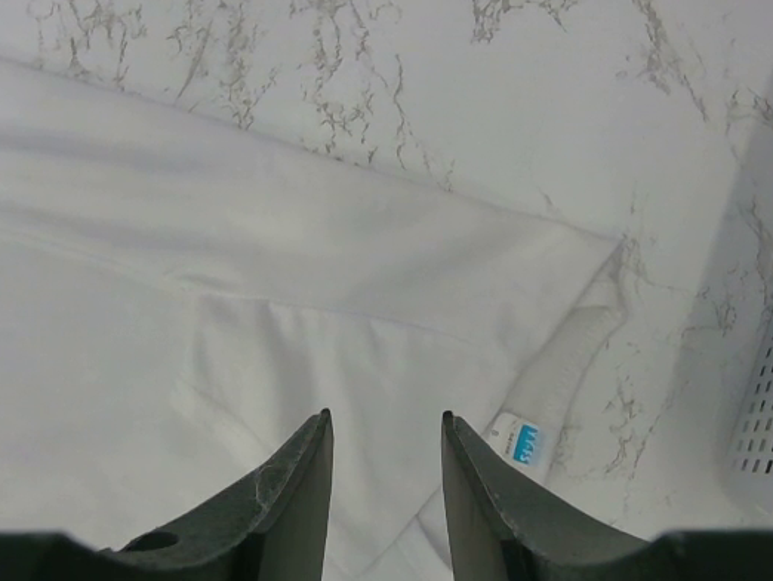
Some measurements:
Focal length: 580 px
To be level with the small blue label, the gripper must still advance 3.3 inches.
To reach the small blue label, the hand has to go right.
